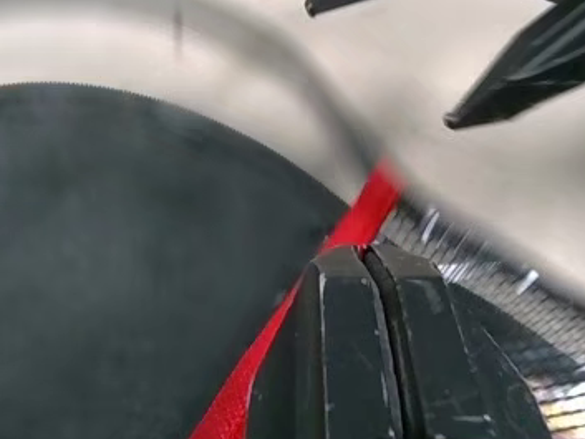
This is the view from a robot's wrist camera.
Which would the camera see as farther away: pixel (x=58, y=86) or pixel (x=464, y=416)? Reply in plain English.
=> Comparing pixel (x=58, y=86) with pixel (x=464, y=416), the object at greater depth is pixel (x=58, y=86).
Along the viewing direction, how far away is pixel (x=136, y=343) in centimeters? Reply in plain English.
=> Seen from the camera, pixel (x=136, y=343) lies at a depth of 16.2 centimeters.
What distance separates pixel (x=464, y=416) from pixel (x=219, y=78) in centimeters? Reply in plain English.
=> The distance separating pixel (x=464, y=416) and pixel (x=219, y=78) is roughly 25.2 centimeters.
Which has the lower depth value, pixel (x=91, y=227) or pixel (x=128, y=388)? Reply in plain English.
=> The nearer to the camera, of pixel (x=91, y=227) and pixel (x=128, y=388), is pixel (x=128, y=388).
